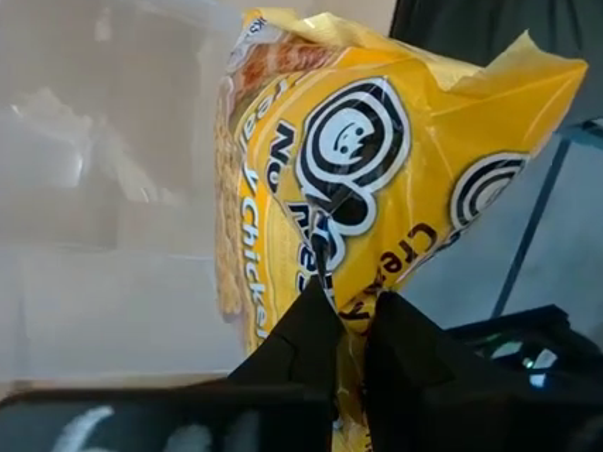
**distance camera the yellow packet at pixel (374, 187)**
8.3 cm

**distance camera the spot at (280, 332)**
7.5 cm

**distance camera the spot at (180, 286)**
26.5 cm

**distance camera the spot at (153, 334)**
27.1 cm

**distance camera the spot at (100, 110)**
20.7 cm

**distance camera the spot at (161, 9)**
20.0 cm

